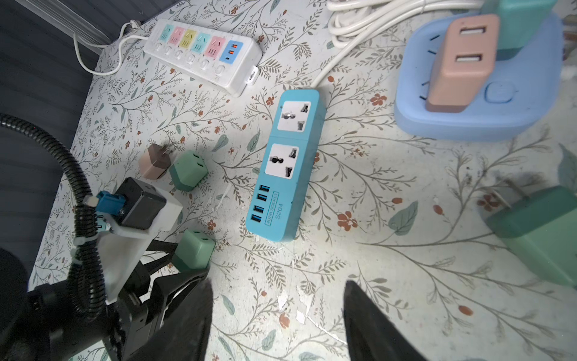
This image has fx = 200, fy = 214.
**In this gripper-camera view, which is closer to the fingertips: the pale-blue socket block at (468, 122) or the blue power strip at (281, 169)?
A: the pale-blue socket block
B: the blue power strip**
B

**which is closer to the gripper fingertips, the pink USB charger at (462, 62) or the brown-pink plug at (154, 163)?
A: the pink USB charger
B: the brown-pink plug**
A

